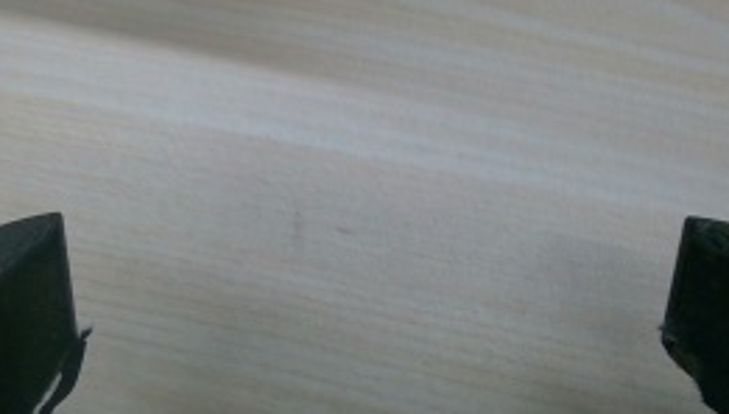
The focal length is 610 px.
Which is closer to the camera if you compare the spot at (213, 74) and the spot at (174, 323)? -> Going with the spot at (174, 323).
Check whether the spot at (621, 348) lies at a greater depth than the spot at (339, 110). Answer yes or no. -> no
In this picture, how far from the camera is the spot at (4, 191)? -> About 0.126 meters from the camera.
